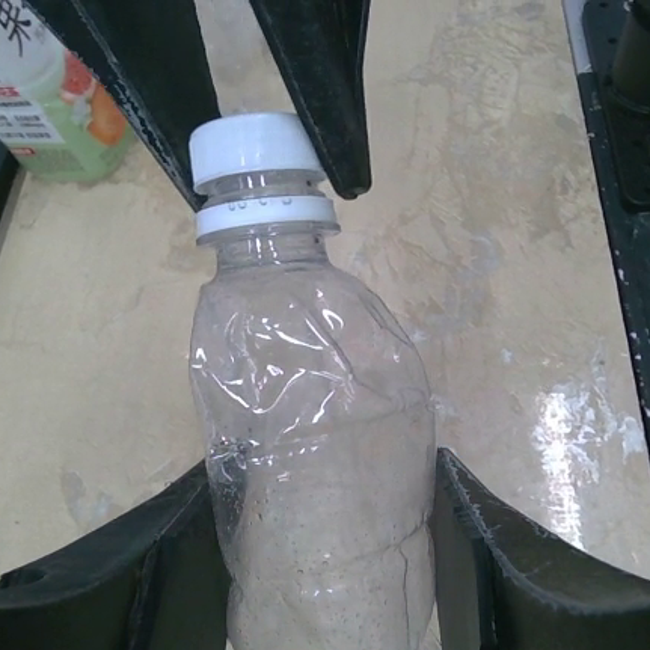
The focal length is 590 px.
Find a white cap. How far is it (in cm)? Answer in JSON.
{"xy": [252, 142], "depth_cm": 11.7}
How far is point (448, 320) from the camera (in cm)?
36.3
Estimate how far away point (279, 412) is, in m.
0.110
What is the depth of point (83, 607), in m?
0.061
